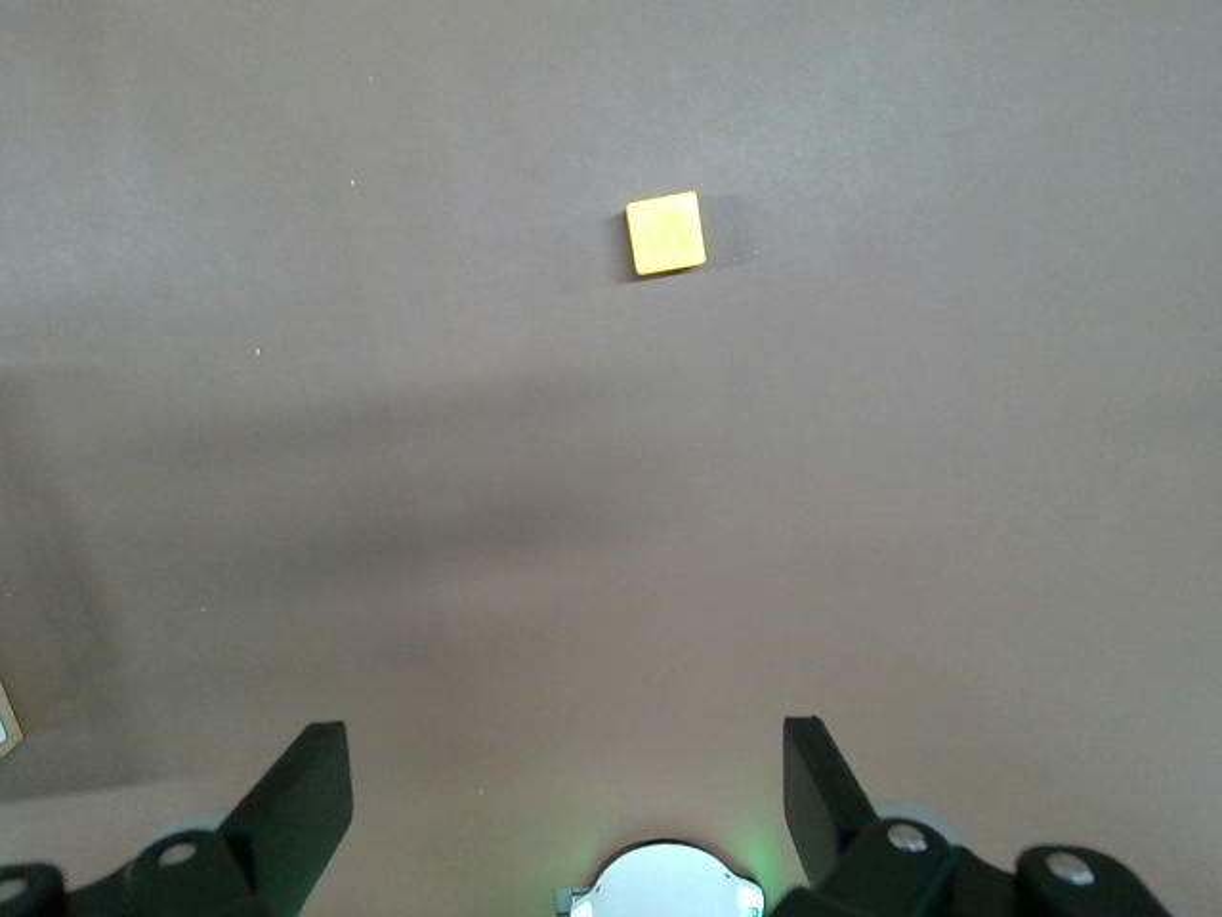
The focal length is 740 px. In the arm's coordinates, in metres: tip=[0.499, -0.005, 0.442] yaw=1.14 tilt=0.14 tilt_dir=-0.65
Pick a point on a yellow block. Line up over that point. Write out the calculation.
Yellow block: pixel (663, 224)
Where the gripper would land: (613, 398)
Gap right in the picture: about 0.038 m
Gap up in the picture: about 0.131 m
Picture right, in the arm's axes = (cos(yaw), sin(yaw)) = (cos(1.14), sin(1.14)) = (0.418, 0.909)
Picture up, in the arm's axes = (-sin(yaw), cos(yaw)) = (-0.909, 0.418)
Move = gap right * picture right + gap up * picture up = 0.038 * (0.418, 0.909) + 0.131 * (-0.909, 0.418) = (-0.103, 0.089) m
Goal = tip + move = (0.499, -0.005) + (-0.103, 0.089) = (0.396, 0.084) m
Length of the move = sqrt((-0.103)^2 + 0.089^2) = 0.136 m
Lined up before the move (within 0.02 m)? 0.136 >= 0.02, so no
